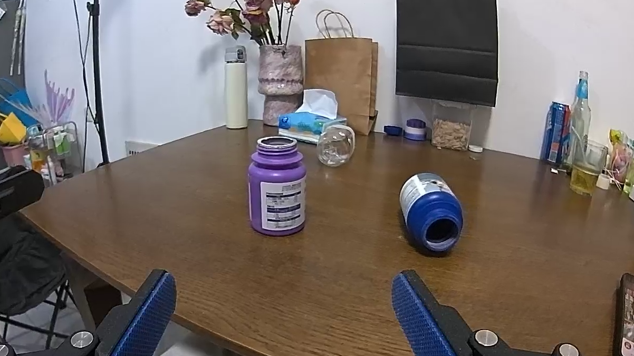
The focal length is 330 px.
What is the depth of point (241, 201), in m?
0.441
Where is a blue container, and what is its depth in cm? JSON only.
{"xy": [429, 211], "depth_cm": 29.5}
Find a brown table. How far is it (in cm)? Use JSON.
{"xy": [342, 274], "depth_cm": 28.6}
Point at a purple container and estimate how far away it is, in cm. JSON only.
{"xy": [277, 193], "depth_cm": 33.0}
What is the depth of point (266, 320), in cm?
23.2
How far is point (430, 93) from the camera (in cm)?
68.9
